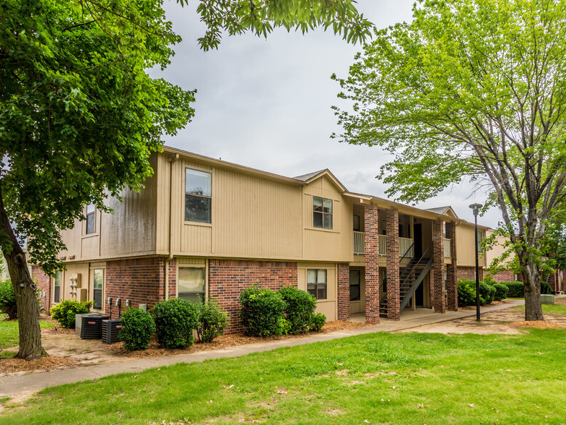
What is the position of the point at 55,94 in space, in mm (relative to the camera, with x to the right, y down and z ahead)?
(-3662, -1903, 6554)

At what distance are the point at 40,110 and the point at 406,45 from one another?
12450 mm

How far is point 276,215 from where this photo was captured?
1421cm

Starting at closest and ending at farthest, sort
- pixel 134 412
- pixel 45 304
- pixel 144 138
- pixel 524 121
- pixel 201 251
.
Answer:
pixel 134 412 → pixel 144 138 → pixel 201 251 → pixel 524 121 → pixel 45 304

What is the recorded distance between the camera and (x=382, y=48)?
1497 centimetres

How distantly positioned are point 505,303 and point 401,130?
15.6 metres

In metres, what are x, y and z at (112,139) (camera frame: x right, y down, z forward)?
(-3.25, -1.40, 7.75)

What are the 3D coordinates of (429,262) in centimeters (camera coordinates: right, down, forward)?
(738, 249, 2027)

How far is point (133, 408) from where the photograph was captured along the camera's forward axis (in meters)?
5.83

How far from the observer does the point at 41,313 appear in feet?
64.2

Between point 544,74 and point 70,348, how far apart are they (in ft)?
56.3

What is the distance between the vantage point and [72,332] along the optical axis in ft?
45.9

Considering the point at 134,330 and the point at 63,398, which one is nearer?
the point at 63,398

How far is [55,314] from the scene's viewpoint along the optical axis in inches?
593

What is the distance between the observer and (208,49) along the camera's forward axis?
582 cm

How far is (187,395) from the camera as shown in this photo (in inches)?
251

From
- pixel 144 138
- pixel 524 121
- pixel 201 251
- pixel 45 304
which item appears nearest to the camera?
pixel 144 138

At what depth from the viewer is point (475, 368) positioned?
27.0ft

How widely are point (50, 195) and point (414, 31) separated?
1304 cm

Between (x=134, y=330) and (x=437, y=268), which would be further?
(x=437, y=268)

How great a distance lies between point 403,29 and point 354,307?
40.3ft

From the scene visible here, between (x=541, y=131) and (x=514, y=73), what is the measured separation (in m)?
3.21

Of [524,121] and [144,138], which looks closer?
[144,138]
